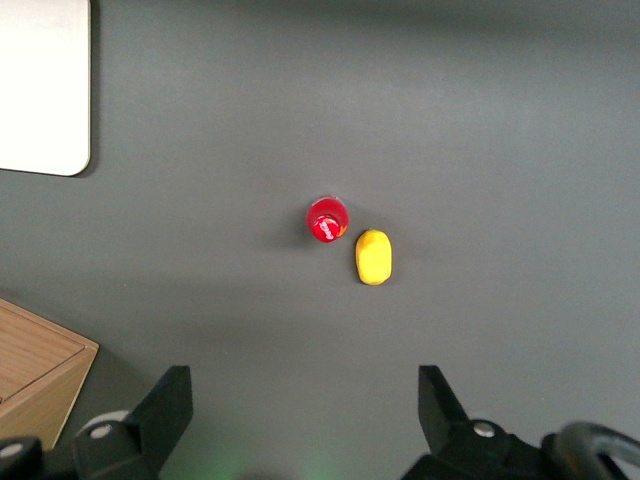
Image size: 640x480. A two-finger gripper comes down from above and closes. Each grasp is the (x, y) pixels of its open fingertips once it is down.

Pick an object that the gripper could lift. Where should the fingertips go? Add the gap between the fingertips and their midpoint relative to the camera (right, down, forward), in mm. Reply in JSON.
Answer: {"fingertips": [[349, 256], [396, 254]], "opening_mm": 69, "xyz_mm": [70, 22, 564]}

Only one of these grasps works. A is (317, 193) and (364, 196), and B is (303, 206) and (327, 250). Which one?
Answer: B

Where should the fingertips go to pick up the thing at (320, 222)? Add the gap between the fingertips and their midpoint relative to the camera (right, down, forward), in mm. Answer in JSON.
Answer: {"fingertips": [[302, 242], [346, 202]], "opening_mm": 65, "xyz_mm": [-1, -20, 417]}

